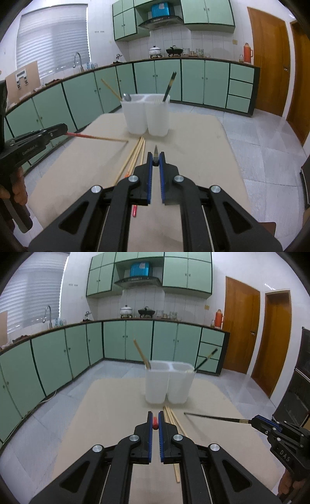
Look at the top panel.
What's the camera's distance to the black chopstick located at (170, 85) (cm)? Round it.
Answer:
It's about 28 cm away.
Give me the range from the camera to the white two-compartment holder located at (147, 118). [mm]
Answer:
Maybe 367 mm.
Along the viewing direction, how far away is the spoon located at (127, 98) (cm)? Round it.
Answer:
Its depth is about 39 cm.
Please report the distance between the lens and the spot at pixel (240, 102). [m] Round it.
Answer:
Depth: 1.36 m.
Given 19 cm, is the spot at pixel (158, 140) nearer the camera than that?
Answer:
No.
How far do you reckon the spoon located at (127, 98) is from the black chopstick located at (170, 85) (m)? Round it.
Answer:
It comes to 0.17 m.
